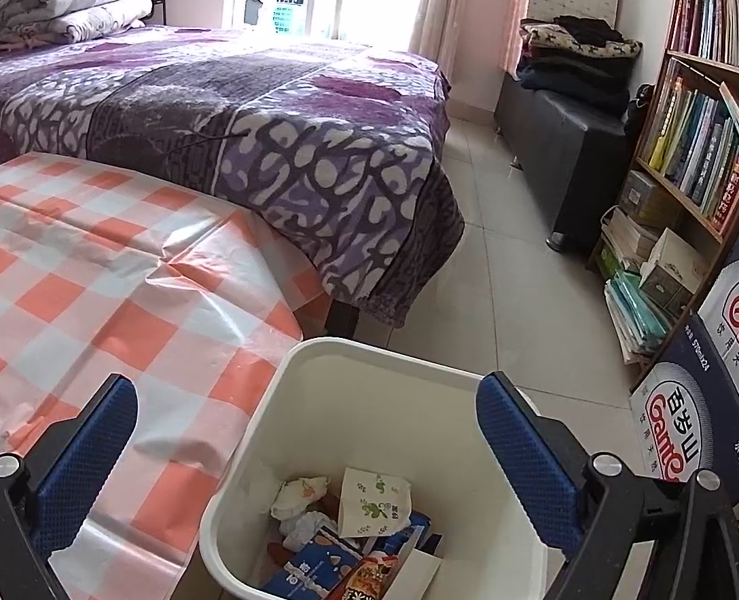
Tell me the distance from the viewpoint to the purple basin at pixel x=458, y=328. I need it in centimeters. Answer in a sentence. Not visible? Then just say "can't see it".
can't see it
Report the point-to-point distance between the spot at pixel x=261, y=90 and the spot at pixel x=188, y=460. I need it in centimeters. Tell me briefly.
About 61.8 cm apart.
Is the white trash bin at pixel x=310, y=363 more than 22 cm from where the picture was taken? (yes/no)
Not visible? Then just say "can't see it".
Yes.
